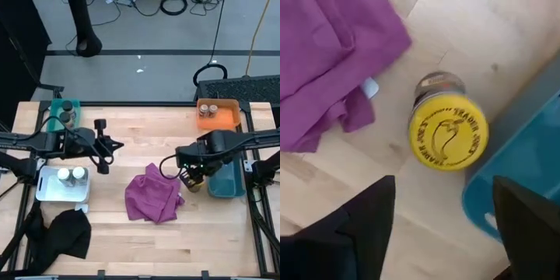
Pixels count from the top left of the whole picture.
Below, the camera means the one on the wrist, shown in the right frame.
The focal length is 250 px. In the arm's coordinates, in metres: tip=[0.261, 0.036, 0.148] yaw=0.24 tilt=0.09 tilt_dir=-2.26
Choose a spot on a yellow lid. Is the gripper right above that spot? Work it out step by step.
Yellow lid: at (447, 130)
Where the gripper would land: (443, 141)
Error right in the picture: about 0.002 m
Error up in the picture: about 0.007 m
Picture right, in the arm's axes = (cos(yaw), sin(yaw)) = (cos(0.24), sin(0.24)) = (0.971, 0.238)
Picture up, in the arm's axes = (-sin(yaw), cos(yaw)) = (-0.238, 0.971)
Move = error right * picture right + error up * picture up = 0.002 * (0.971, 0.238) + 0.007 * (-0.238, 0.971) = (0.000, 0.007) m
Target = tip + move = (0.261, 0.036) + (0.000, 0.007) = (0.261, 0.043) m
Distance to move = sqrt(0.000^2 + 0.007^2) = 0.007 m
Lined up (within 0.02 m)? 0.007 < 0.02, so yes
